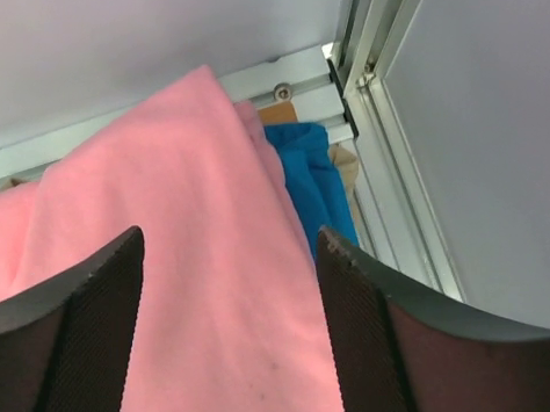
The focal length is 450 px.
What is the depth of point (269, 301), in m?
0.21
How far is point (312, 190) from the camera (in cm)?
22.1
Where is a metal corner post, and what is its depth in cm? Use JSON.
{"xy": [378, 43], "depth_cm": 26.5}
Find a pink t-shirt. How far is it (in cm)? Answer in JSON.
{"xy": [204, 322], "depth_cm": 20.4}
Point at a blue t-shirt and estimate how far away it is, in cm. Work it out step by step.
Pixel: (315, 176)
Opposite edges: (291, 194), (340, 175)
Apparent span = √((340 - 291)² + (194 - 175)²) = 53 px
Physical span ≈ 2.7 cm
Depth = focal length × physical span / apparent span = 450 × 2.7 / 53 = 22.9 cm
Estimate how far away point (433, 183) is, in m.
0.28
